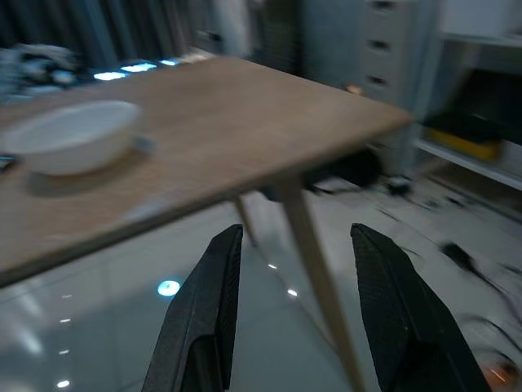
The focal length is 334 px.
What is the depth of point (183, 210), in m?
0.363
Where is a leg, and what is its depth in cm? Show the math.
Pixel: (314, 278)
Endpoints: (312, 289), (332, 282)
Apparent size = sqrt((332 - 312)**2 + (289 - 282)**2) = 21 px
Actual size ~ 4.0 cm
Depth = focal length * actual size / apparent size = 334 * 4.0 / 21 = 63.6 cm
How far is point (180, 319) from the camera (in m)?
0.069
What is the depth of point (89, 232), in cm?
33.7
